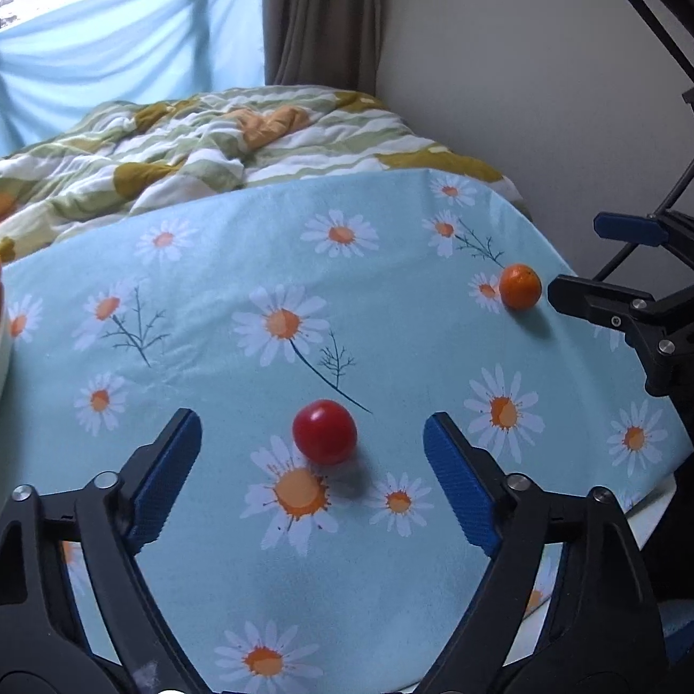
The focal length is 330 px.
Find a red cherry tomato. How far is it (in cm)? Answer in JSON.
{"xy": [323, 427], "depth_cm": 14.8}
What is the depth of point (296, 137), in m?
0.720
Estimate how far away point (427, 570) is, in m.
0.128
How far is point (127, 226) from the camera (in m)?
0.256
